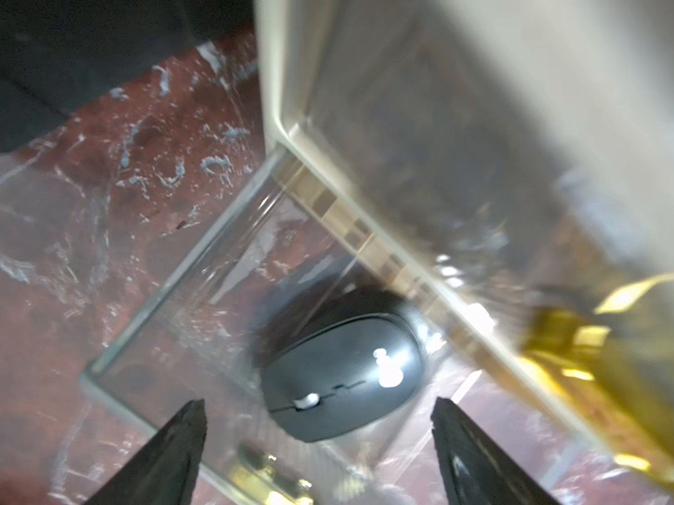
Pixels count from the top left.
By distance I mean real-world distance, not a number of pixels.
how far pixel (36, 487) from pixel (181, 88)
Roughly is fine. 23 centimeters.
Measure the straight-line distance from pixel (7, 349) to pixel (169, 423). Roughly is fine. 15 centimeters.
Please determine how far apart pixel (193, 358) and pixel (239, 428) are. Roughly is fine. 5 centimeters.
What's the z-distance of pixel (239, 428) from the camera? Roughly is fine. 17 centimeters.
